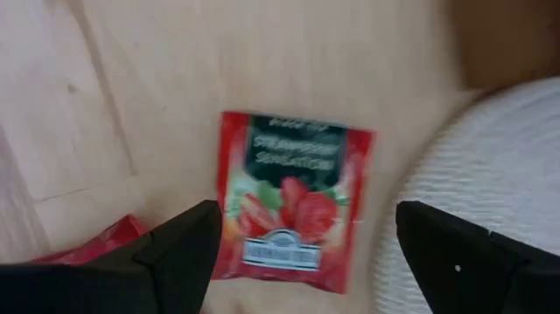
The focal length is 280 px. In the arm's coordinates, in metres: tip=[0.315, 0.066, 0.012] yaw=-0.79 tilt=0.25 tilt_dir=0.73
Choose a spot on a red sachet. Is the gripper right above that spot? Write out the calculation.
Red sachet: at (293, 196)
Where the gripper would land: (305, 197)
Gap right in the picture: about -0.006 m
Gap up in the picture: about 0.000 m
Picture right, in the arm's axes = (cos(yaw), sin(yaw)) = (cos(-0.79), sin(-0.79)) = (0.704, -0.710)
Picture up, in the arm's axes = (-sin(yaw), cos(yaw)) = (0.710, 0.704)
Move = gap right * picture right + gap up * picture up = -0.006 * (0.704, -0.710) + 0.000 * (0.710, 0.704) = (-0.004, 0.004) m
New position = tip + move = (0.315, 0.066) + (-0.004, 0.004) = (0.311, 0.070) m
Distance to move = sqrt((-0.004)^2 + 0.004^2) = 0.006 m
Lined up (within 0.02 m)? 0.006 < 0.02, so yes
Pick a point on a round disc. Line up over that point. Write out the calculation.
Round disc: at (489, 166)
Where the gripper would land: (305, 197)
Gap right in the picture: about 0.083 m
Gap up in the picture: about 0.013 m
Picture right, in the arm's axes = (cos(yaw), sin(yaw)) = (cos(-0.79), sin(-0.79)) = (0.704, -0.710)
Picture up, in the arm's axes = (-sin(yaw), cos(yaw)) = (0.710, 0.704)
Move = gap right * picture right + gap up * picture up = 0.083 * (0.704, -0.710) + 0.013 * (0.710, 0.704) = (0.068, -0.050) m
New position = tip + move = (0.315, 0.066) + (0.068, -0.050) = (0.383, 0.016) m
Distance to move = sqrt(0.068^2 + (-0.050)^2) = 0.084 m
Lined up to begin with (within 0.02 m)? 0.084 >= 0.02, so no
